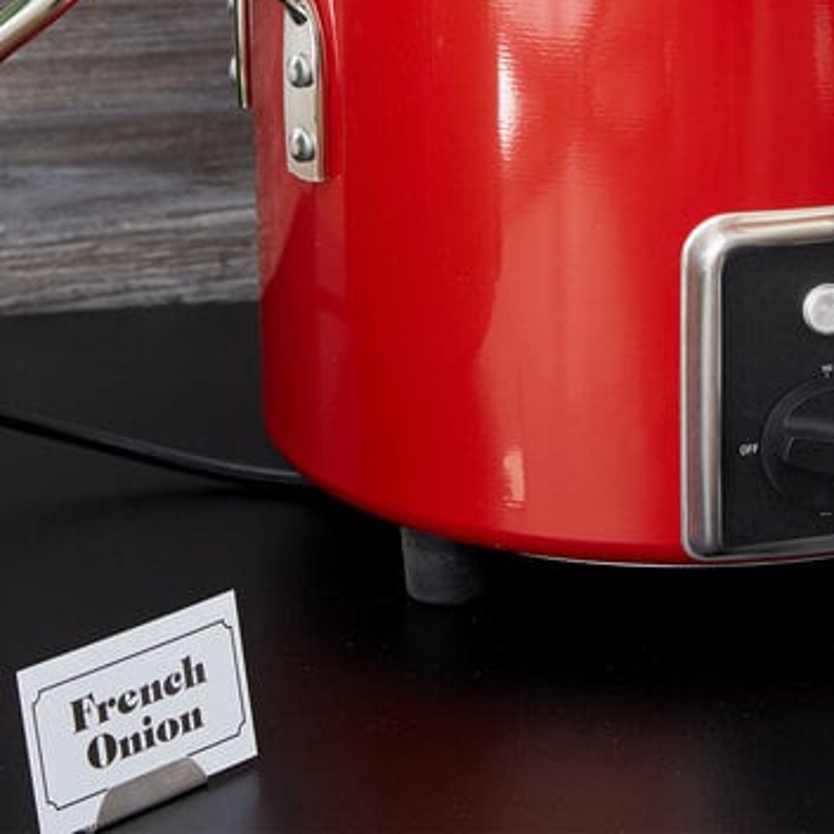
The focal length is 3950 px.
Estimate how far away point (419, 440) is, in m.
1.204
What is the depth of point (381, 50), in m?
1.179
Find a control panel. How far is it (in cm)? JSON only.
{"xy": [813, 379], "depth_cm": 118.1}
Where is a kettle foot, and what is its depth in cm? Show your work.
Location: (440, 570)
Edges: (400, 537), (485, 591)
Span in pixels = √((485 - 400)² + (591 - 537)²) = 101 px
Actual span ≈ 3.2 cm
Distance from the camera = focal length · actual span / span in pixels = 3950 · 3.2 / 101 = 125.1 cm
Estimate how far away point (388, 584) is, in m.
1.276
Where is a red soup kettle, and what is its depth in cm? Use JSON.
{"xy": [691, 36], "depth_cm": 115.3}
